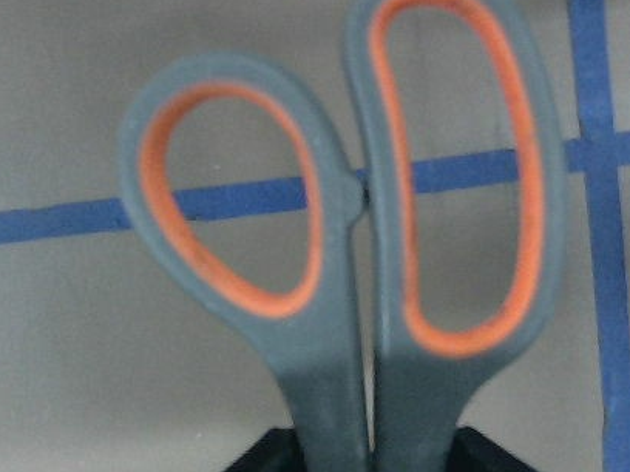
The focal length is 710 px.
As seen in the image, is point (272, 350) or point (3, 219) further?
point (3, 219)

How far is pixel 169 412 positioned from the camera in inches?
8.96

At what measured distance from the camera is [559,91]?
0.720 ft

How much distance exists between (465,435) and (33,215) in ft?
0.519

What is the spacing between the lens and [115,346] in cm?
22.7

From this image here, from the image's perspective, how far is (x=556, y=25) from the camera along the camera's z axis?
0.716ft

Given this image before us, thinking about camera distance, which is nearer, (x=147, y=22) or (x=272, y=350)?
(x=272, y=350)

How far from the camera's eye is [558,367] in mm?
226

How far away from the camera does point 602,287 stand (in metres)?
0.224

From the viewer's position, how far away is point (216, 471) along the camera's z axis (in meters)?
0.228

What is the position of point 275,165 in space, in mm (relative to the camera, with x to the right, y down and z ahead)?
(-12, -22, 223)

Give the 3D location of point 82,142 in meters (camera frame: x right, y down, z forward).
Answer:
(-0.072, -0.029, 0.223)

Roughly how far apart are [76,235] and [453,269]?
0.119m

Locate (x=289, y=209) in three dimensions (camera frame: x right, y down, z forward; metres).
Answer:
(-0.008, -0.008, 0.224)

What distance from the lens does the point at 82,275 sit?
0.742 ft

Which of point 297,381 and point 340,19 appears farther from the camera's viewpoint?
point 340,19

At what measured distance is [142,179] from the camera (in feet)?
0.482

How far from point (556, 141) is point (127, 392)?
5.88 inches

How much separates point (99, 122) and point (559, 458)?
0.593 ft

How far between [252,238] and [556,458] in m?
0.121

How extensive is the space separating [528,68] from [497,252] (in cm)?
6.4
